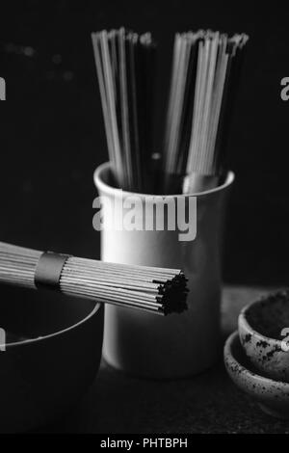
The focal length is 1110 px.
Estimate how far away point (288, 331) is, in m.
0.87
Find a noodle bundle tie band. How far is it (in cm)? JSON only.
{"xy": [49, 270], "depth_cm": 83.2}
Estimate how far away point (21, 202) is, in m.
1.04
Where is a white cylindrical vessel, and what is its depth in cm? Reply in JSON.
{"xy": [166, 251], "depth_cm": 86.6}
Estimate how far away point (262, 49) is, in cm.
97.3
